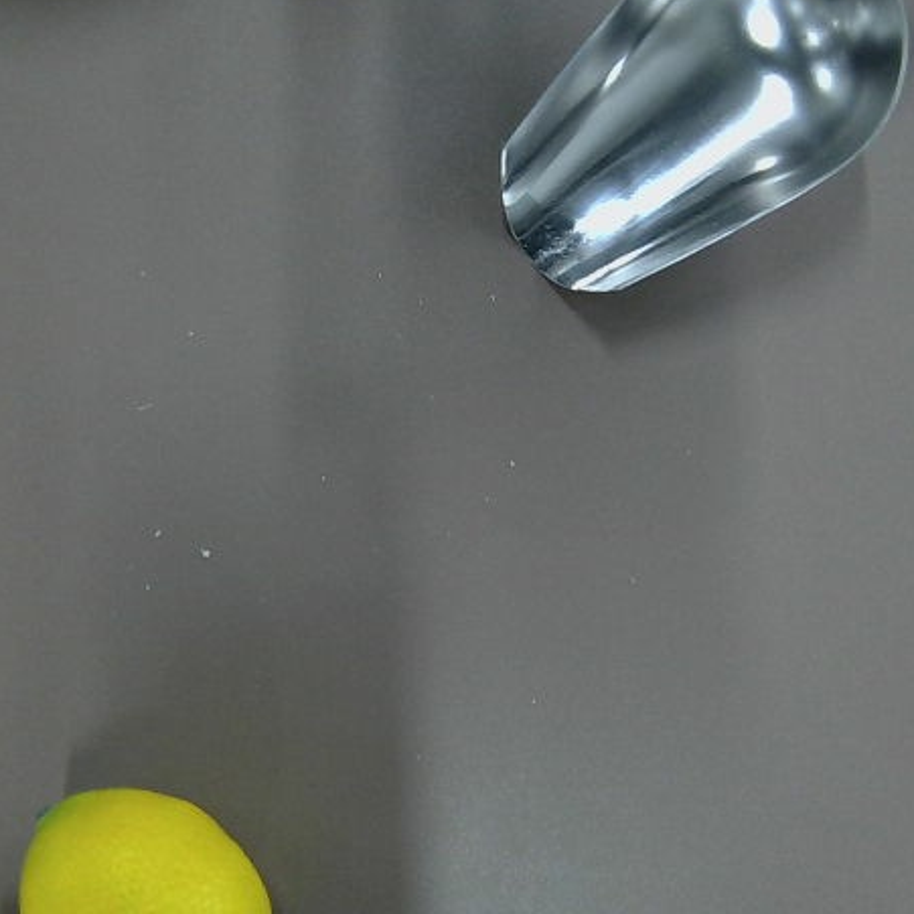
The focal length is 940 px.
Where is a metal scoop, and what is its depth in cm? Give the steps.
Position in the image: (712, 102)
Edge pixels: (620, 4), (822, 182)
Apparent span = √((822 − 620)² + (182 − 4)²) = 269 px
Actual span ≈ 9.5 cm
Depth = focal length × actual span / apparent span = 940 × 9.5 / 269 = 33.2 cm
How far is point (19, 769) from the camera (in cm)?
34.3
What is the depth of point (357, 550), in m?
0.346
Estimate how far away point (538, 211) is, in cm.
34.0
